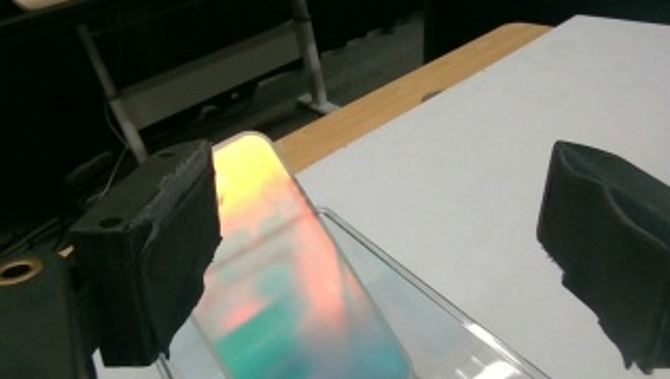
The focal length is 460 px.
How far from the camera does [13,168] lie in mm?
1420

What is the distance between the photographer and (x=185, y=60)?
68.14 inches

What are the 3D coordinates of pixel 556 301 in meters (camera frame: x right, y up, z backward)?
(0.121, -0.061, -0.247)

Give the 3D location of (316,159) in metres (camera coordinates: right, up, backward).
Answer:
(-0.017, 0.028, -0.441)

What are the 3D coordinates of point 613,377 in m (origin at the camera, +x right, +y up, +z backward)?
(0.129, -0.087, -0.208)

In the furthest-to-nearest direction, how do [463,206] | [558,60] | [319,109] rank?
[319,109]
[558,60]
[463,206]

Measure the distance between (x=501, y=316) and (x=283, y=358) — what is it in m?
0.120

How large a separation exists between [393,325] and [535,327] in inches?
2.98

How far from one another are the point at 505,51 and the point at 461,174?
0.300 metres

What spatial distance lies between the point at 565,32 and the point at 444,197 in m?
0.347

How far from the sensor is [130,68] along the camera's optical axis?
1.564 m

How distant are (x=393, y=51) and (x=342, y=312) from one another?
220.4 cm

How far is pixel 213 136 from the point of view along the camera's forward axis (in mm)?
1855

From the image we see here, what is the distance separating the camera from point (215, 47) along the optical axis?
1.809 meters

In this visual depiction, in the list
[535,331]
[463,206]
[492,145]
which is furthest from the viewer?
[492,145]

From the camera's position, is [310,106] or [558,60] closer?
[558,60]

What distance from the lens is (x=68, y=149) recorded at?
1.485 metres

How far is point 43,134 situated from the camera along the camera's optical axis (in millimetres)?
1424

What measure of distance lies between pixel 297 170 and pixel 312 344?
24.0 cm

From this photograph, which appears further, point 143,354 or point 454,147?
point 454,147

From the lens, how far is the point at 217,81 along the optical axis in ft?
5.524

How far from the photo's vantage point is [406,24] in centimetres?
257.0
